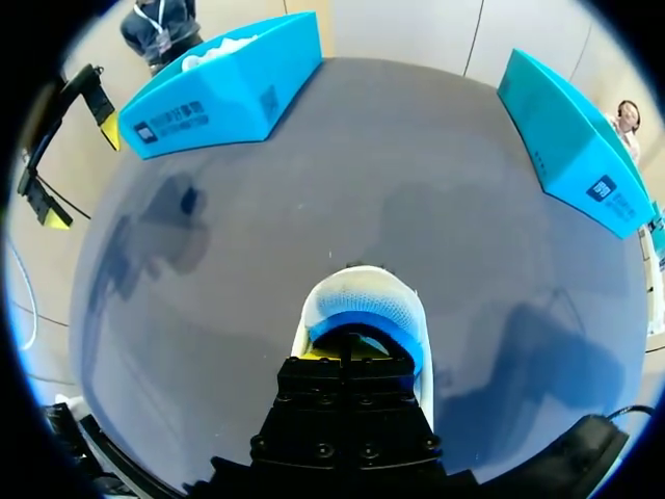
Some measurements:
Query: Would you say the surface at (x=299, y=389) or the surface at (x=208, y=319) is farther from the camera? Reply in plain English.
Result: The surface at (x=208, y=319) is deeper.
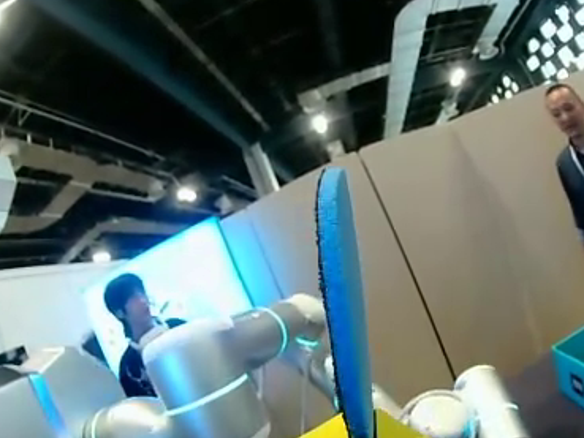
Query: Would you say the surface at (x=320, y=67) or the surface at (x=233, y=151) is farther from the camera? Reply in plain English.
Result: The surface at (x=233, y=151) is deeper.
